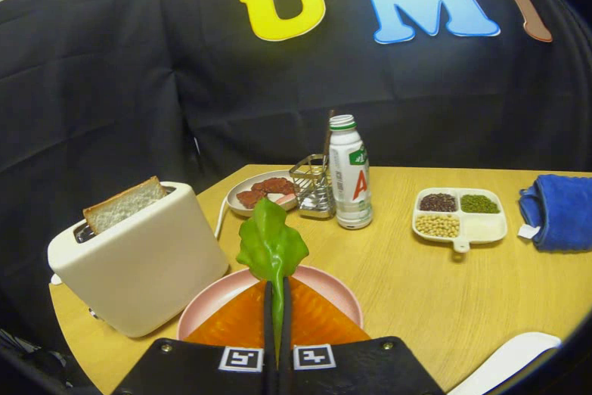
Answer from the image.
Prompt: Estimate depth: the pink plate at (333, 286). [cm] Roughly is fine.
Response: The depth is 25 cm.

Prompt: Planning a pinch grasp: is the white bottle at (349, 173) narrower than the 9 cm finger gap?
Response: Yep.

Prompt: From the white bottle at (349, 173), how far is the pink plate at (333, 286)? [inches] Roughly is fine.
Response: Close to 7 in.

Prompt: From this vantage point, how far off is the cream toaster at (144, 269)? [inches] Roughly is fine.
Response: Approximately 9 in.

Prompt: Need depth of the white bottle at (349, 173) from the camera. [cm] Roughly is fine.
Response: Close to 35 cm.

